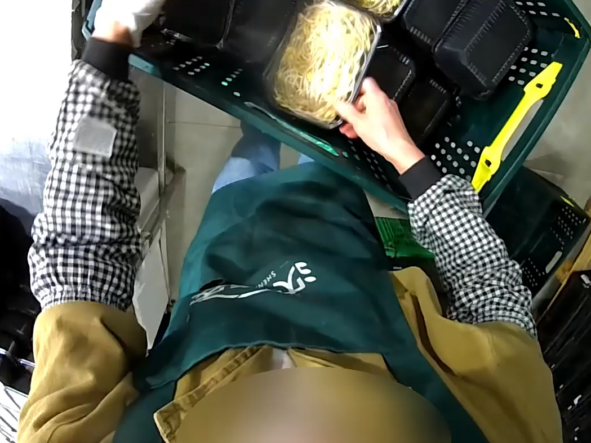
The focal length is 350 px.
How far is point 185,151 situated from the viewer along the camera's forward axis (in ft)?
4.653

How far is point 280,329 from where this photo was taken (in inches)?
10.41

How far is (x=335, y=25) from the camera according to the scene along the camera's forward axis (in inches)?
16.45

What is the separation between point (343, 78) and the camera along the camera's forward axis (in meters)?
0.458

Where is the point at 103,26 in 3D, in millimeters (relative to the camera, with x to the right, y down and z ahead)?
(-171, -174, 243)

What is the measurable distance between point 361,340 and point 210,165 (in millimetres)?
1488

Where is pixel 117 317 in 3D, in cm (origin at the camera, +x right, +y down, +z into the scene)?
(-14.4, 8.2, 25.3)

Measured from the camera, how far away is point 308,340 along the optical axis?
0.253 metres

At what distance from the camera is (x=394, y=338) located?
0.264 m

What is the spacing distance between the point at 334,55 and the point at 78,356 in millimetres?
457

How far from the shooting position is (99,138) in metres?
0.271

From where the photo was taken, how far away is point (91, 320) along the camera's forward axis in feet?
0.753

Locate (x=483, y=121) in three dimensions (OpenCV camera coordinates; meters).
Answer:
(0.338, -0.167, 0.535)

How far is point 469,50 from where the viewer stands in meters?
0.419

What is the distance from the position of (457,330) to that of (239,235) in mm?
358
